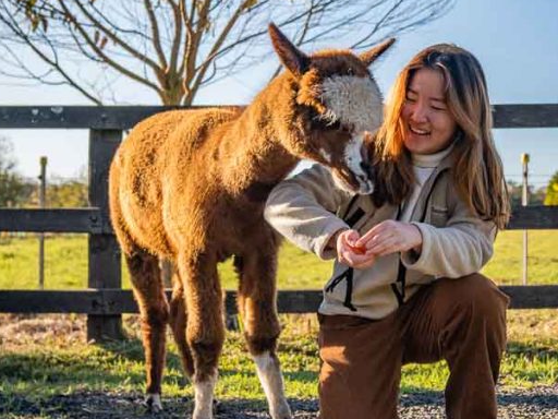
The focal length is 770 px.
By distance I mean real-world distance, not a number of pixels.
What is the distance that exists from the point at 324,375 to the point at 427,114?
1.16 meters

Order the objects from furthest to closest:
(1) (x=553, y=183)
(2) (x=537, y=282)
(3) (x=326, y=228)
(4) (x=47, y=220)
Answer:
(1) (x=553, y=183)
(2) (x=537, y=282)
(4) (x=47, y=220)
(3) (x=326, y=228)

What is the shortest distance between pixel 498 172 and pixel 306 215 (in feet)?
2.66

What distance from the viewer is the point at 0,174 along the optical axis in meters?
28.1

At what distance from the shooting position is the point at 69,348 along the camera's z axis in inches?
244

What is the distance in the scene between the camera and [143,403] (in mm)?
4330

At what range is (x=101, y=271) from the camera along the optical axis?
621 centimetres

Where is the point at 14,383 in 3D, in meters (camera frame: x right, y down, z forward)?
(-1.69, 1.11, 5.17)

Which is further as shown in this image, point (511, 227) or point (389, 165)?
point (511, 227)

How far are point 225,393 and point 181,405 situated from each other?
1.22 feet

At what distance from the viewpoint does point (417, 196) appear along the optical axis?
315 centimetres

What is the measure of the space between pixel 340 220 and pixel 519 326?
4292 mm

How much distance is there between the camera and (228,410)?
406 centimetres

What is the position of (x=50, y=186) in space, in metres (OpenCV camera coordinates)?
(-5.56, -0.59, 19.48)

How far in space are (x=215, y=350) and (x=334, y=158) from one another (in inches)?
44.2

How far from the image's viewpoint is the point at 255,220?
339 centimetres

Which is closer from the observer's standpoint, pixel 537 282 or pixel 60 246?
pixel 537 282

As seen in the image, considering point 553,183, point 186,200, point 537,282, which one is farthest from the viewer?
point 553,183

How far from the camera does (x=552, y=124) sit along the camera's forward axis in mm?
5953

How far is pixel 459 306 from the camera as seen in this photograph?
118 inches

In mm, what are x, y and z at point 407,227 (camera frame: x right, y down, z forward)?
(465, 65, 2770)

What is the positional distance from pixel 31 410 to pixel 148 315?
29.8 inches

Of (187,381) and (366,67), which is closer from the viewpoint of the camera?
(366,67)
